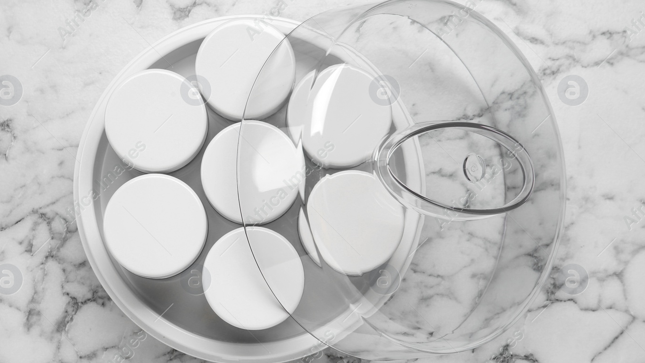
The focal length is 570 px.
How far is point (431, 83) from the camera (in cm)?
33.9
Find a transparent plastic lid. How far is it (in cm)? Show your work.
Position in the image: (408, 178)
Edge pixels: (384, 3), (432, 353)
Span in the image = √((432 - 384)² + (353 - 3)²) = 353 px
True span ≈ 20.7 cm
Depth = focal length · true span / span in the image = 570 · 20.7 / 353 = 33.4 cm
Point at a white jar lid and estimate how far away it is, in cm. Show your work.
Position in the image: (154, 225)
Edge pixels: (115, 192), (195, 259)
Span in the image = √((195 - 115)² + (259 - 192)²) = 104 px
True span ≈ 7.7 cm
Depth = focal length · true span / span in the image = 570 · 7.7 / 104 = 42.2 cm
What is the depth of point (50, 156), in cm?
50.7
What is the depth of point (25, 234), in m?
0.50
